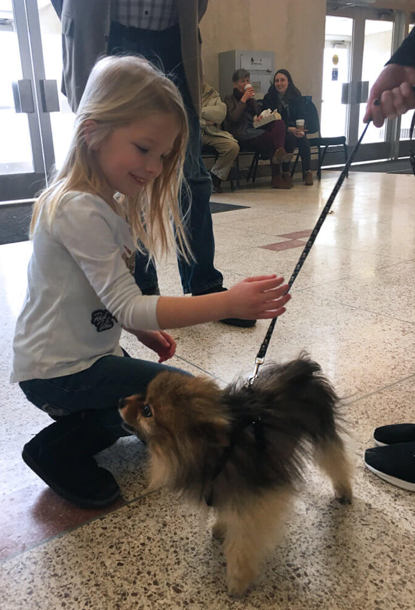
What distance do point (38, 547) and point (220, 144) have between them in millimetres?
5616

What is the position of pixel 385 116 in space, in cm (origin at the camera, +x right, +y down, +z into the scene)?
(46, -49, 130)

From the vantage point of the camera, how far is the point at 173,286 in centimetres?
267

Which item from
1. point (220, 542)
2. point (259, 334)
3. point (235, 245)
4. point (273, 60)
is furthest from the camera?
point (273, 60)

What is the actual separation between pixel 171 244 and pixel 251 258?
169 centimetres

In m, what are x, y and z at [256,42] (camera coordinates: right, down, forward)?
(0.70, -3.75, 7.21)

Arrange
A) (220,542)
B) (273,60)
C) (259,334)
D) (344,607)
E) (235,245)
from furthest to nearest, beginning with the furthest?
(273,60) > (235,245) > (259,334) > (220,542) > (344,607)

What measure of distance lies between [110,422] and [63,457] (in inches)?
5.2

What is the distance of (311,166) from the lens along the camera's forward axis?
8244mm

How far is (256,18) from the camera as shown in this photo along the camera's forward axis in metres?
7.14

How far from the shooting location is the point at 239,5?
6923mm

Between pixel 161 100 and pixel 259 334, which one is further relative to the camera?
pixel 259 334

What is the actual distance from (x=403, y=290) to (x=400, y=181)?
16.1 ft

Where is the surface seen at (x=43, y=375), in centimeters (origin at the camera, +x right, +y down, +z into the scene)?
(-38, 16, 117)

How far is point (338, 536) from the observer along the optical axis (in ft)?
3.40

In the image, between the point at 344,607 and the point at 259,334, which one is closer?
the point at 344,607

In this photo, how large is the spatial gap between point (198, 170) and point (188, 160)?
2.8 inches

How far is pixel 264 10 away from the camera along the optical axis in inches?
283

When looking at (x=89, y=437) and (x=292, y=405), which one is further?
(x=89, y=437)

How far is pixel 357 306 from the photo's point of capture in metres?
2.30

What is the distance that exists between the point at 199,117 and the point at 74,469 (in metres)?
1.52

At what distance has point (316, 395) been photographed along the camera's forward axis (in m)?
1.02

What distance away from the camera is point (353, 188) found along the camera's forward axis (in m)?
6.34
